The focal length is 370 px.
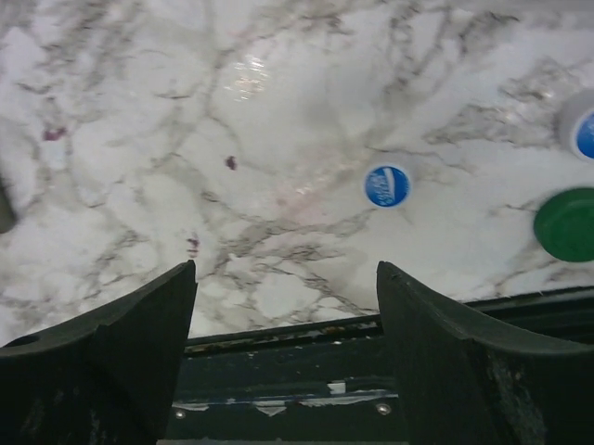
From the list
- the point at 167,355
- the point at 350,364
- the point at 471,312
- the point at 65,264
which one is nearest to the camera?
the point at 471,312

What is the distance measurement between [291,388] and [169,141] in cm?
24.2

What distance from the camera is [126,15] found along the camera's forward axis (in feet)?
0.70

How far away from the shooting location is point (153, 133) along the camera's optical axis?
0.25 meters

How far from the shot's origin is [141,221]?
0.29 meters

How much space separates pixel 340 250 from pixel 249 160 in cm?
8.6

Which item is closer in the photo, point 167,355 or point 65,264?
point 167,355

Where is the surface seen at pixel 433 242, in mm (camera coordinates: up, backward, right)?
(-11, -227, 84)

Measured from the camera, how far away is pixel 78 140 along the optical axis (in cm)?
26.9

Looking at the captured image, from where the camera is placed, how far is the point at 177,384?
0.39 metres

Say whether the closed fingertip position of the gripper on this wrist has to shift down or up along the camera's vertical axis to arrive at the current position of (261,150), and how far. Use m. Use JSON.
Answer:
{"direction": "up", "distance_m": 0.067}

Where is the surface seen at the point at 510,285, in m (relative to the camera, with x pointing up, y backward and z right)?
(-0.038, -0.225, 0.132)

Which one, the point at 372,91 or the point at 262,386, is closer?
the point at 372,91

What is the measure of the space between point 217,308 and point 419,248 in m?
0.18

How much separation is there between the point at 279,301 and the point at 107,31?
8.57 inches

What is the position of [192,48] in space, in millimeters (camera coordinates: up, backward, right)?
(103, -211, -63)

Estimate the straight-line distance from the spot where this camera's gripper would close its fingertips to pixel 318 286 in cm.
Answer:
12.5

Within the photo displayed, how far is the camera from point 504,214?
0.675 ft

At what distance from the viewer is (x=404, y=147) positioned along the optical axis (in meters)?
0.20

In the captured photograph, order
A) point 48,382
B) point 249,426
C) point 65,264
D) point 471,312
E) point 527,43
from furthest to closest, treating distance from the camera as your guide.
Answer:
point 249,426 → point 65,264 → point 527,43 → point 471,312 → point 48,382

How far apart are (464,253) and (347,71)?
0.13m

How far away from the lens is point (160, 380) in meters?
0.11

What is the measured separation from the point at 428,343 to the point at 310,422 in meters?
0.31

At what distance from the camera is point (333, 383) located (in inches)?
12.48

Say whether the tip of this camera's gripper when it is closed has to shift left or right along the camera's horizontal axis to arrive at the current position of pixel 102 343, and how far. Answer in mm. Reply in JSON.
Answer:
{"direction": "left", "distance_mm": 38}

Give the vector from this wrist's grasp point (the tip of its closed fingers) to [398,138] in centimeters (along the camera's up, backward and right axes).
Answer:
(6.8, -5.4, 6.1)

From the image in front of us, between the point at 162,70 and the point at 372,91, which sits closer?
the point at 372,91
